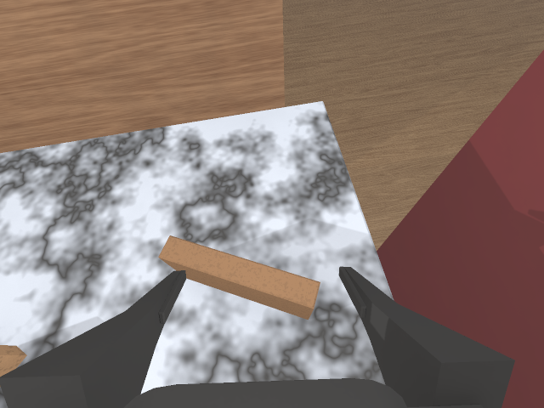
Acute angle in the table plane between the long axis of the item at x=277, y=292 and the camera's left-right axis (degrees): 18
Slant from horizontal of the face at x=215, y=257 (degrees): 0
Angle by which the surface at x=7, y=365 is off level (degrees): 90
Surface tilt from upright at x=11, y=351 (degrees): 0
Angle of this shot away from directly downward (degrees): 28
